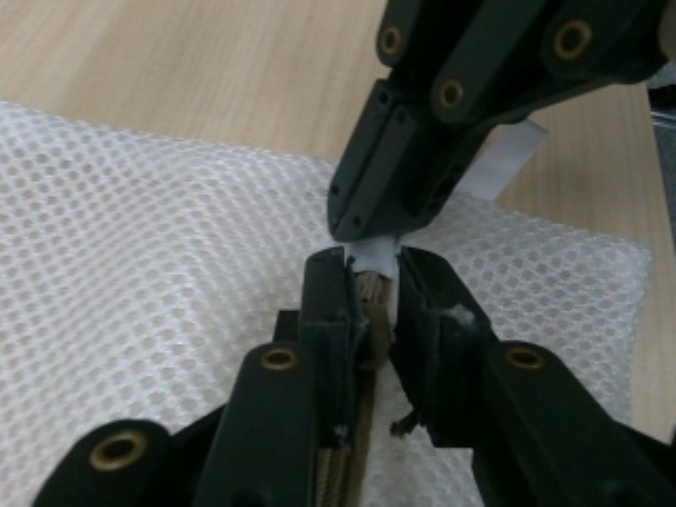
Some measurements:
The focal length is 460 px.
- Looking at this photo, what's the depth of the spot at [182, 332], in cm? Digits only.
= 11.1
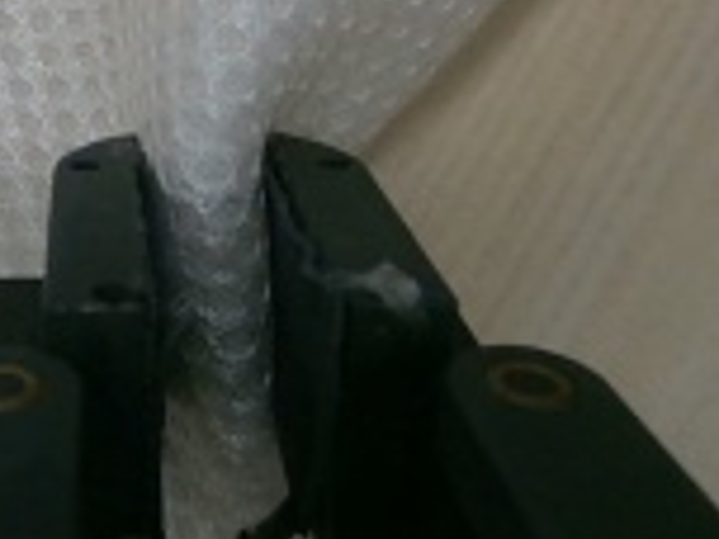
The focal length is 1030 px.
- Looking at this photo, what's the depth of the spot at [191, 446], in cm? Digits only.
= 9.3
